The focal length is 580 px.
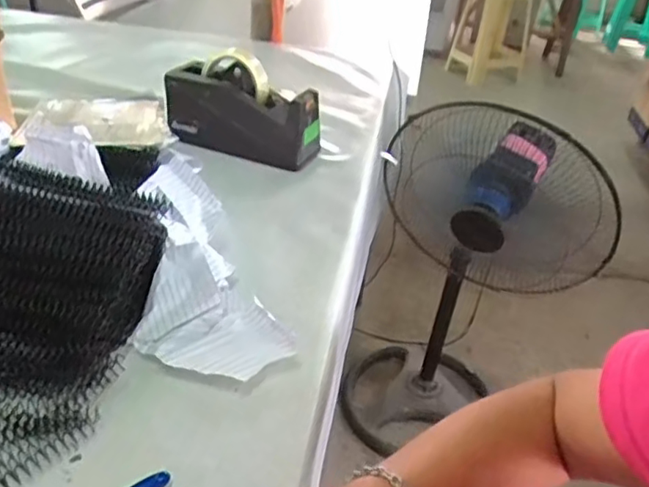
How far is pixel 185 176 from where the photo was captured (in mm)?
583

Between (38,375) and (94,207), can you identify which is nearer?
(38,375)

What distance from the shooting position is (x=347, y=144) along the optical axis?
0.79 metres

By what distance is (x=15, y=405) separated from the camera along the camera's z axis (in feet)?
1.31

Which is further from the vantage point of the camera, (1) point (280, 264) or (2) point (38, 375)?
(1) point (280, 264)

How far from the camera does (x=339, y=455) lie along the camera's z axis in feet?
4.20

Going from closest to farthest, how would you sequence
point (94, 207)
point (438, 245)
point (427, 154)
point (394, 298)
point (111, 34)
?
point (94, 207)
point (427, 154)
point (438, 245)
point (111, 34)
point (394, 298)

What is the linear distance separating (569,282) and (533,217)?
0.17m

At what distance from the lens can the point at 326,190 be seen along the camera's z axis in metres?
0.71

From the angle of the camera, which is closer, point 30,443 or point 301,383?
point 30,443

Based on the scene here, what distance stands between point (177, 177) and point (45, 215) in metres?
0.14

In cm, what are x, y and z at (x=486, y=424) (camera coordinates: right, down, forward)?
(9.9, 11.1, 35.8)

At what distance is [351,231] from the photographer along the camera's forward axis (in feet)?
2.14

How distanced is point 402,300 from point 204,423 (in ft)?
3.94

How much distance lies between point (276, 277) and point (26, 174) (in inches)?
9.51

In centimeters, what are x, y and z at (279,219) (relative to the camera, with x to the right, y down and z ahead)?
(-4.8, -2.6, 63.0)

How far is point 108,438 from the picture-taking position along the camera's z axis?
1.304 feet

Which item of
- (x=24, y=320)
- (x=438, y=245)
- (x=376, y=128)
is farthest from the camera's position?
(x=438, y=245)

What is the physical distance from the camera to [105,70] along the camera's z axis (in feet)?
4.28

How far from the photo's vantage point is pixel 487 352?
145.8cm

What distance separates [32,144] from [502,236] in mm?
715

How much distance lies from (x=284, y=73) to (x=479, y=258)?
56.2 cm

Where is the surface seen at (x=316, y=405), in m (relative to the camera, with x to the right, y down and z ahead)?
(-0.006, 0.123, 0.443)
